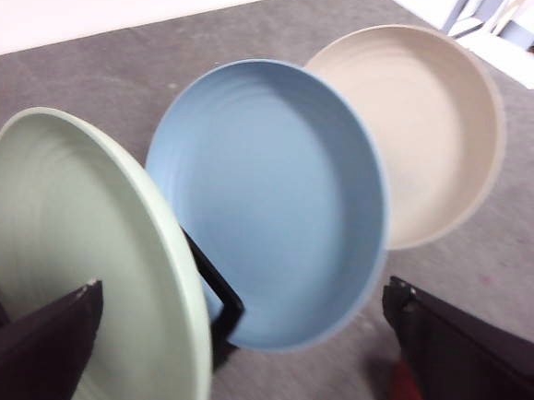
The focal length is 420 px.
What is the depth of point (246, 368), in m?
0.33
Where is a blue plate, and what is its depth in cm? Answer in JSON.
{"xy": [267, 198], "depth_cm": 31.4}
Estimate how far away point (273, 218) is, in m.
0.31
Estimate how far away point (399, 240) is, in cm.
38.3
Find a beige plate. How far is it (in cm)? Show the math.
Pixel: (414, 124)
Endpoints: (377, 26), (466, 219)
Size in the image = √((466 - 377)² + (219 - 26)²) = 213 px
True size ≈ 19.4 cm
Distance = focal length × true size / size in the image = 420 × 19.4 / 213 = 38.3 cm
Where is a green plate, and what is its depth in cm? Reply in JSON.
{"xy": [73, 244], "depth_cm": 25.2}
